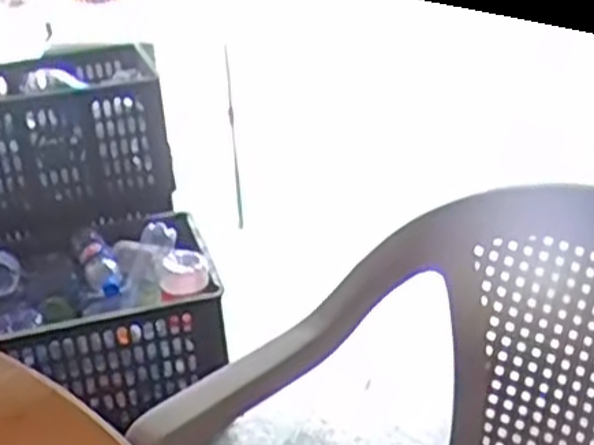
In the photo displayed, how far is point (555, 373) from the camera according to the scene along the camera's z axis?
0.885 m

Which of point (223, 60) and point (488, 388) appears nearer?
point (488, 388)

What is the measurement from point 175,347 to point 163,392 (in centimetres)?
11.1

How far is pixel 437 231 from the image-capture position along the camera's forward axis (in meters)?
0.886

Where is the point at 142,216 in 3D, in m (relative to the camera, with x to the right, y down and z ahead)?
(-0.306, -0.012, 1.813)

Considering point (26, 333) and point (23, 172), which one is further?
point (23, 172)

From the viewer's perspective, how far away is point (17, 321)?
1.529 m

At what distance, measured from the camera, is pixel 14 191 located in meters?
1.744

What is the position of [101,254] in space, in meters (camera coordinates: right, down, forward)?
(-0.350, 0.058, 1.640)

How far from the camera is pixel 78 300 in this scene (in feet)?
5.445

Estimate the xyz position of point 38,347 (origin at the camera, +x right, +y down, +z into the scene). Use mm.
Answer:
(-431, 209, 1531)

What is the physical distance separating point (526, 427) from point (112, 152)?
110.0 cm

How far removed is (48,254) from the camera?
171.7 centimetres

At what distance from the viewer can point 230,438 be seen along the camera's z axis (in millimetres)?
1682

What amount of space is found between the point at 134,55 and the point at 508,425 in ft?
3.919

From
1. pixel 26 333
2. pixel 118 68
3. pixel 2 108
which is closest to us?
pixel 26 333

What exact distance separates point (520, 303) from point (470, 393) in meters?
0.116

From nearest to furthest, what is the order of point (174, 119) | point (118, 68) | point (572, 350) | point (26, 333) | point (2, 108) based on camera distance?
point (572, 350)
point (26, 333)
point (2, 108)
point (118, 68)
point (174, 119)

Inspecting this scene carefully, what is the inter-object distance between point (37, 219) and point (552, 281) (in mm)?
1174

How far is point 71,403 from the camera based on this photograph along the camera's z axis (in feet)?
2.051

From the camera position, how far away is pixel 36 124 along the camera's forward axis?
1.714 m

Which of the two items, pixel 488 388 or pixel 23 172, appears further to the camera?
pixel 23 172

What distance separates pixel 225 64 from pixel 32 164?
500 mm
